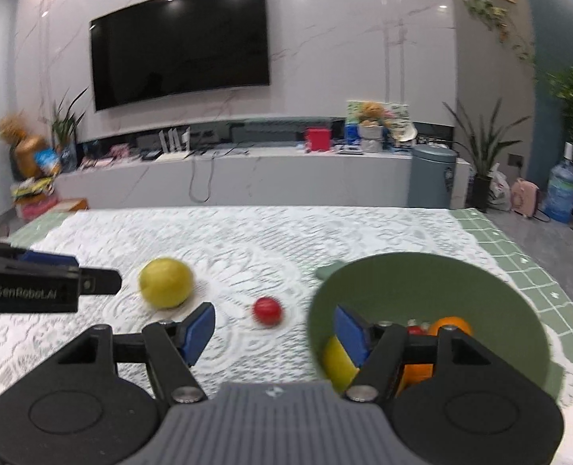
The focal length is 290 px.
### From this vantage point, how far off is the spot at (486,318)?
approx. 22.6cm

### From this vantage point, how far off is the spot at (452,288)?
approx. 25.6cm

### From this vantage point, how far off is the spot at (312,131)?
approx. 161.7cm

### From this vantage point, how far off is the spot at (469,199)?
approx. 164.1cm

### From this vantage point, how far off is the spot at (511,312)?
approx. 20.1cm

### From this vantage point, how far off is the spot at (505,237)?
approx. 46.1cm

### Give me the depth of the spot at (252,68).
approx. 150.1cm

